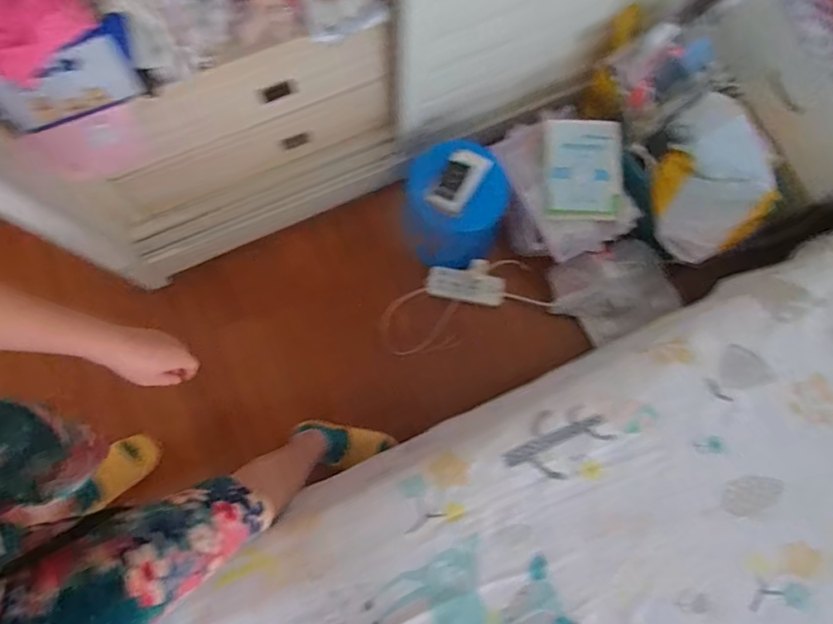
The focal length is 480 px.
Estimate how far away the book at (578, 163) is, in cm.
116.3
